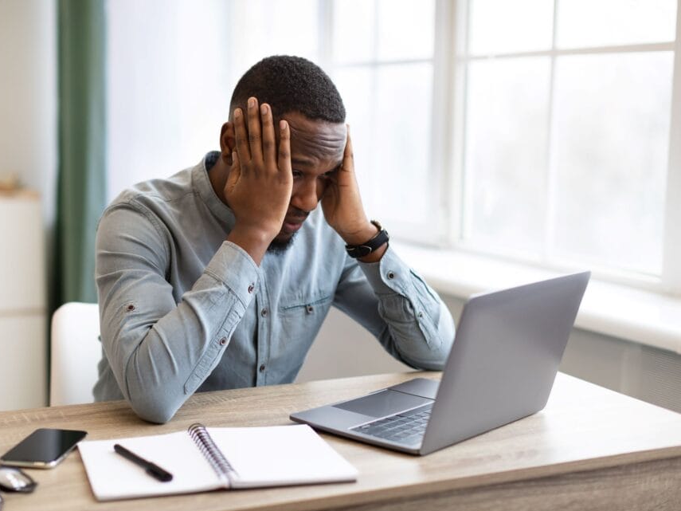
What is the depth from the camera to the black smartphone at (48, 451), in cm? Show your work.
Opposite edges: (0, 463), (86, 432)
Actual size across the line of sight ≈ 12.8 cm
Apparent size = √((86 − 0)² + (463 − 432)²) = 91 px
Focal length ≈ 940 px
Distance = focal length × actual size / apparent size = 940 × 12.8 / 91 = 132.2 cm
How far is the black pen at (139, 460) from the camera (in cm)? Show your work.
Opposite edges: (113, 446), (171, 481)
Actual size across the line of sight ≈ 8.7 cm
Apparent size = √((171 − 113)² + (481 − 446)²) = 68 px
Distance = focal length × actual size / apparent size = 940 × 8.7 / 68 = 120.3 cm
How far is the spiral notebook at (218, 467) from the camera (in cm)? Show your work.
Opposite edges: (84, 471), (338, 451)
Actual size across the line of sight ≈ 33.9 cm
Apparent size = √((338 − 84)² + (471 − 451)²) = 255 px
Distance = focal length × actual size / apparent size = 940 × 33.9 / 255 = 125.0 cm
